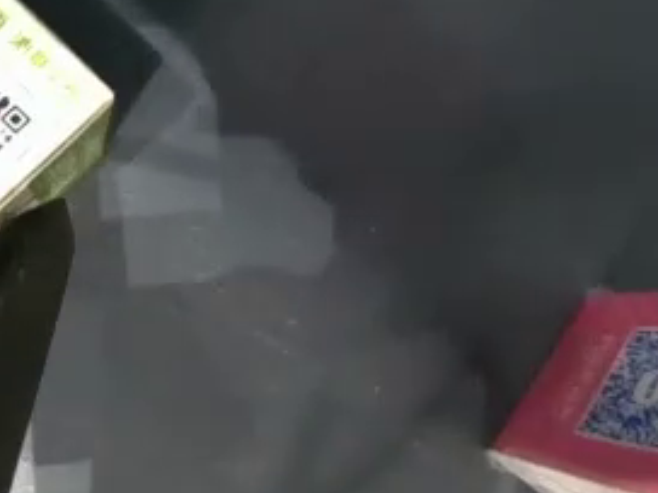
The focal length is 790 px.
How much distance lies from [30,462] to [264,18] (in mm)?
92

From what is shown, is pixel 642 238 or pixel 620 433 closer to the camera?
pixel 620 433

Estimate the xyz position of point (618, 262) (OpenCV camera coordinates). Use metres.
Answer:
(0.062, 0.003, 0.171)

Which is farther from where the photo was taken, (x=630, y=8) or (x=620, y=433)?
(x=630, y=8)

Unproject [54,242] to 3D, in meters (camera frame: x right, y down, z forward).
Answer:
(-0.039, 0.000, 0.111)

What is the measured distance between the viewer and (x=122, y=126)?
0.144 m

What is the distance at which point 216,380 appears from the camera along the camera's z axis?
0.485 feet

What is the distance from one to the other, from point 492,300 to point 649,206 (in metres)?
0.043

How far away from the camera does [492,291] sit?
0.163 metres

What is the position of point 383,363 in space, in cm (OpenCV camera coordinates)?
(1.0, 2.3, 15.6)

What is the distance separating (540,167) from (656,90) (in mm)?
33

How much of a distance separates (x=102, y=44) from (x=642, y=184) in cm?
11.5

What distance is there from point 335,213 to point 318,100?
0.022 meters

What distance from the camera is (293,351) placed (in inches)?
5.96

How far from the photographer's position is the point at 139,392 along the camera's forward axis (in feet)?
0.473

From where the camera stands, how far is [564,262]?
0.167 metres

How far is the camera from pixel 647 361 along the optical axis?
146mm

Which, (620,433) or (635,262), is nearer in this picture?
(620,433)

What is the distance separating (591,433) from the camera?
0.473 feet

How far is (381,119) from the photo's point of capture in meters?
0.156

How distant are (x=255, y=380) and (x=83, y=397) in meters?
0.031
